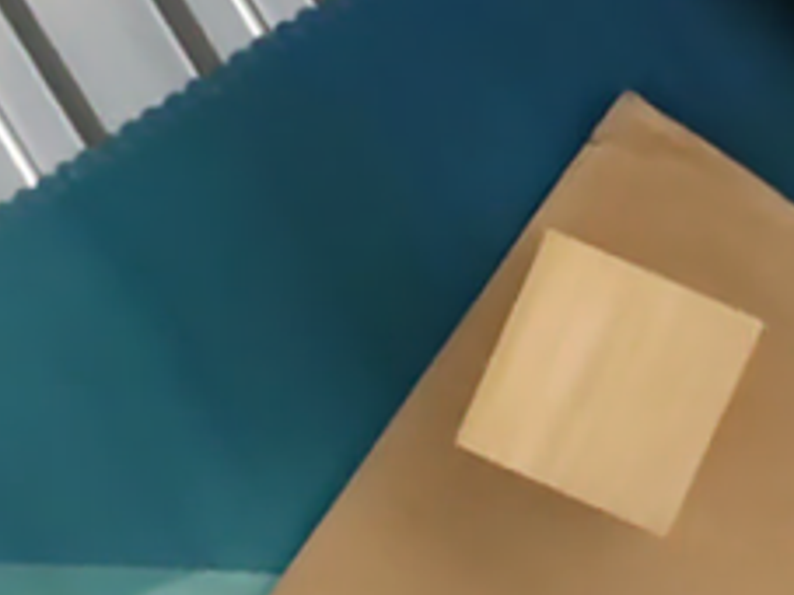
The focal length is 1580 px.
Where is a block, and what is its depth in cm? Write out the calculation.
Pixel: (620, 351)
Edge pixels: (560, 493), (656, 275)
Apparent size = sqrt((656 - 560)^2 + (493 - 275)^2) = 238 px
True size ≈ 6.0 cm
Depth = focal length * true size / apparent size = 1580 * 6.0 / 238 = 39.8 cm
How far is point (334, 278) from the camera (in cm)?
46.3
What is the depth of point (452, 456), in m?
0.462
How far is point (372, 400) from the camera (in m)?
0.465
